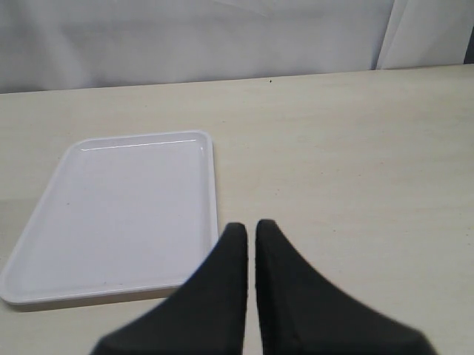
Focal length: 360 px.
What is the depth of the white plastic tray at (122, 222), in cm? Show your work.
Actual span ≈ 19.6 cm
Opposite edges: (27, 224), (215, 208)
Span in pixels = sqrt((215 - 27)^2 + (224 - 208)^2) = 189 px
Depth = focal length * actual span / span in pixels = 360 * 19.6 / 189 = 37.3 cm
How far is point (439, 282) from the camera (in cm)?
31.4
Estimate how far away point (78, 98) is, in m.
0.654
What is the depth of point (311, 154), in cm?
47.6
